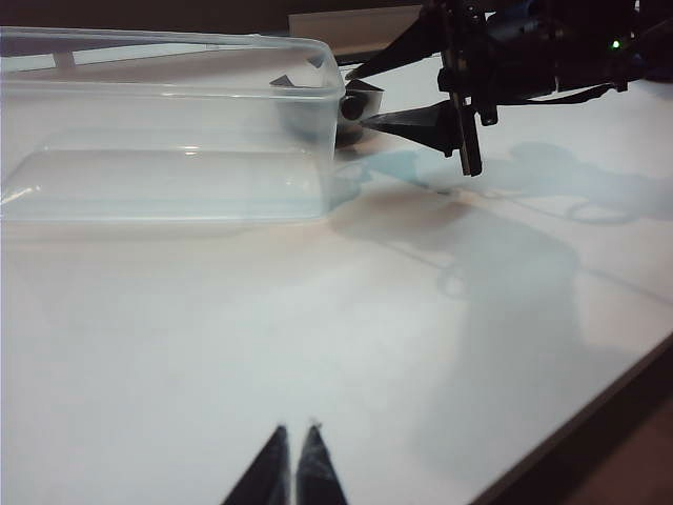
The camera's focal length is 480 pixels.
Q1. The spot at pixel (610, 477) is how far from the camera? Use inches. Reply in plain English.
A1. The spot at pixel (610, 477) appears at a camera distance of 9.4 inches.

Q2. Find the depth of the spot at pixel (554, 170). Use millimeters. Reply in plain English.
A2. The spot at pixel (554, 170) appears at a camera distance of 496 millimeters.

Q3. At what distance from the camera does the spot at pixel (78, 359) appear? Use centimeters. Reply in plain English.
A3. The spot at pixel (78, 359) lies at roughly 26.2 centimeters from the camera.

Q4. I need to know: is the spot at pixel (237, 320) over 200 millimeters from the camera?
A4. Yes.

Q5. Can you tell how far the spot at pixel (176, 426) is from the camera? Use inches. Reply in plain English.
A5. The spot at pixel (176, 426) sits 9.2 inches from the camera.

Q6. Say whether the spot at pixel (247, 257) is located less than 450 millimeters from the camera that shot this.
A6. Yes.

